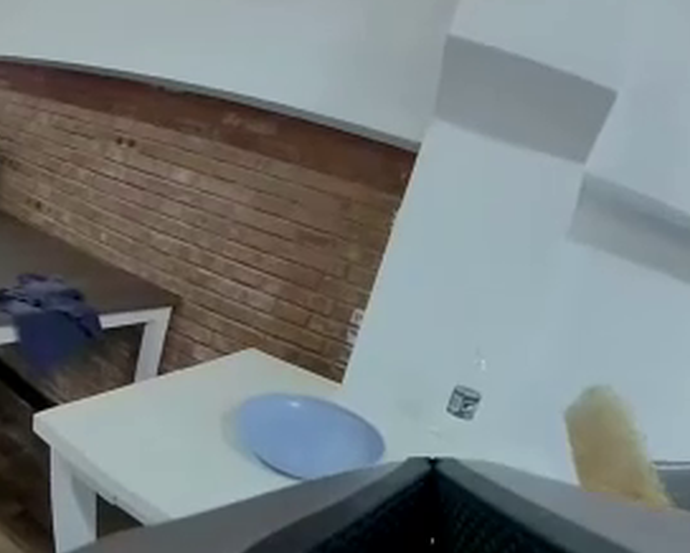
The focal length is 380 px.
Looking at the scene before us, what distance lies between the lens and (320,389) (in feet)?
2.873

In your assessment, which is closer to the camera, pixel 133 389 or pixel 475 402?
pixel 133 389

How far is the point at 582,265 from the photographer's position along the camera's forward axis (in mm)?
962

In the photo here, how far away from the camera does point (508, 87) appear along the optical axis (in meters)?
0.759

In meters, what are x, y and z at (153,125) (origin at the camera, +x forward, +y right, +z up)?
(1.331, -0.714, 0.544)

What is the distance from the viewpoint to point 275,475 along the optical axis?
20.34 inches

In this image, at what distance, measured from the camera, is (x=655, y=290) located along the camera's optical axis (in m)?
0.903

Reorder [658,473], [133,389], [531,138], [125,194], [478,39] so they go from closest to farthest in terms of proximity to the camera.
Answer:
[658,473] → [133,389] → [478,39] → [531,138] → [125,194]

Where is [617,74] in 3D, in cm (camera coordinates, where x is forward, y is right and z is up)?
(64.1, 57.4, 45.4)

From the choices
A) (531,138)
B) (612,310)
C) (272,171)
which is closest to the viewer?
(531,138)

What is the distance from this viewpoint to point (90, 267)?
123.4 centimetres

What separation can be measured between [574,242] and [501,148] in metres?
0.375

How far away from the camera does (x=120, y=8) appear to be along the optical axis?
4.039ft

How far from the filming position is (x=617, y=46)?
0.641 m

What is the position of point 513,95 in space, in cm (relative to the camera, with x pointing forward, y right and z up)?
(76.7, 37.1, 42.2)

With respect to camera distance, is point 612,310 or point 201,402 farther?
point 612,310

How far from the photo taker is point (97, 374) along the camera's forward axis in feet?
4.511

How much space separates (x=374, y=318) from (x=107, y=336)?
40.74 inches

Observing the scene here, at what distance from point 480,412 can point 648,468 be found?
81.2 cm

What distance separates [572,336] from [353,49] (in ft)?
3.418

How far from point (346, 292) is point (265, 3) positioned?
0.946 meters

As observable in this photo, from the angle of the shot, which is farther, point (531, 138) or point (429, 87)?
point (429, 87)

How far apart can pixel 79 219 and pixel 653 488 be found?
177.4 cm
